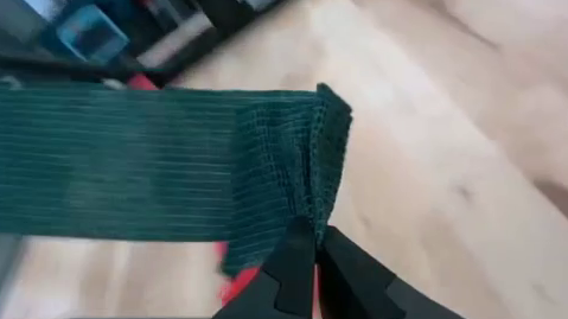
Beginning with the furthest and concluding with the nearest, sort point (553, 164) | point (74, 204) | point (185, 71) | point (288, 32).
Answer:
point (185, 71)
point (288, 32)
point (553, 164)
point (74, 204)

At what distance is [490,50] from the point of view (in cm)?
26.4

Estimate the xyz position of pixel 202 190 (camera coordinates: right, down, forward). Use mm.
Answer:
(-30, 12, 142)

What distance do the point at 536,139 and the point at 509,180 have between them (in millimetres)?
29

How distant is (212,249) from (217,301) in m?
0.044

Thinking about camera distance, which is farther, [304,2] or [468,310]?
[304,2]

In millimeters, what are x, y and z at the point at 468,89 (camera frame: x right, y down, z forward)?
(121, -46, 252)

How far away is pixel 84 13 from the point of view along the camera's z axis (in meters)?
1.966

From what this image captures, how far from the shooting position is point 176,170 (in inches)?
5.66

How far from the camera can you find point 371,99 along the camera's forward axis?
0.979 feet

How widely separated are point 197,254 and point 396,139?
170 mm

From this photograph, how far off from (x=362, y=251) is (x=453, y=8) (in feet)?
0.969

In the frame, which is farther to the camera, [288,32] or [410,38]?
[288,32]

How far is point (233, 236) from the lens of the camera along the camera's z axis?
138 millimetres

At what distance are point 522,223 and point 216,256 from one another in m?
0.194

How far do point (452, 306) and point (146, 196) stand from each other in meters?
0.144

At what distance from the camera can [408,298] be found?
6.5cm

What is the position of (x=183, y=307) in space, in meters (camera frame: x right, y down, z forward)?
(-0.071, 0.104, 0.264)

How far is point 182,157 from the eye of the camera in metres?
0.144

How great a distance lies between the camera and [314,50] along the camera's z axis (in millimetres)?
390

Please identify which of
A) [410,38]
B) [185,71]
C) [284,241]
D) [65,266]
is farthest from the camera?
[185,71]

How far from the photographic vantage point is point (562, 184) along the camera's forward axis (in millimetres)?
184

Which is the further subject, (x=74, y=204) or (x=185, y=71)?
(x=185, y=71)
